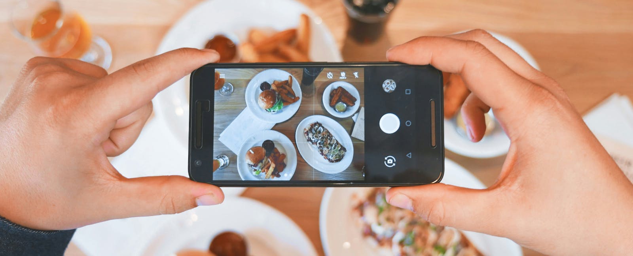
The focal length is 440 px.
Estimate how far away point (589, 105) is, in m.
0.356
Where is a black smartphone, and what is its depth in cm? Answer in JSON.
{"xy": [316, 125], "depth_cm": 25.7}
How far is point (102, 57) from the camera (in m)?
0.360
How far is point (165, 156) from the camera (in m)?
0.353
